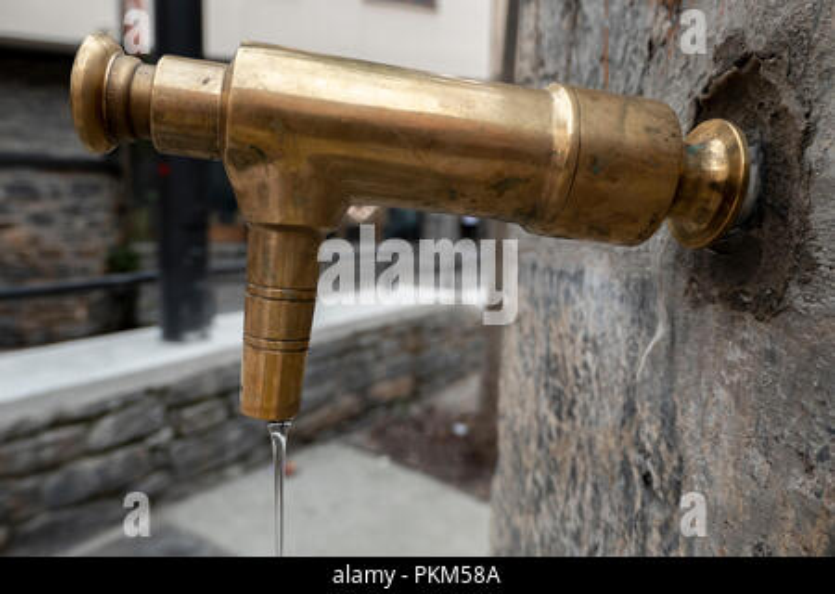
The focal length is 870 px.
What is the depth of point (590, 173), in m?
0.20
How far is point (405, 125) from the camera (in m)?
0.20
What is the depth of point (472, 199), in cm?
20.4
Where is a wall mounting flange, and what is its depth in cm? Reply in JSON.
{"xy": [713, 184], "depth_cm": 20.1}
